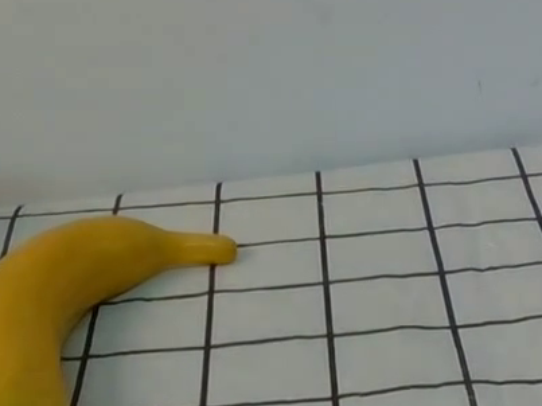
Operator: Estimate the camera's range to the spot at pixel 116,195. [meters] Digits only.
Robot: 0.591
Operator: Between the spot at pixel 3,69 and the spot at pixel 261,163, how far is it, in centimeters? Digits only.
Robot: 12.7
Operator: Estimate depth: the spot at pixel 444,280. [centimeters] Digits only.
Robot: 49.0
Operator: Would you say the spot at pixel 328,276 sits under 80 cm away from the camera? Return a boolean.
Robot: true
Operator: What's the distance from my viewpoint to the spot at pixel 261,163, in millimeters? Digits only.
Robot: 595
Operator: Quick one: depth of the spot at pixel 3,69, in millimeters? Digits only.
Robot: 569
